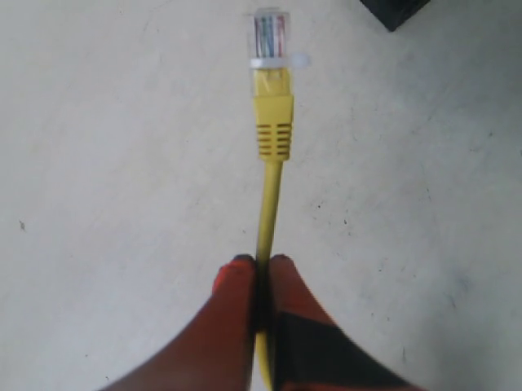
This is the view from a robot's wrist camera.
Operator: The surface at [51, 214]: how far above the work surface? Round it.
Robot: 0 centimeters.
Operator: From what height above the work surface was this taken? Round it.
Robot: 24 centimeters.
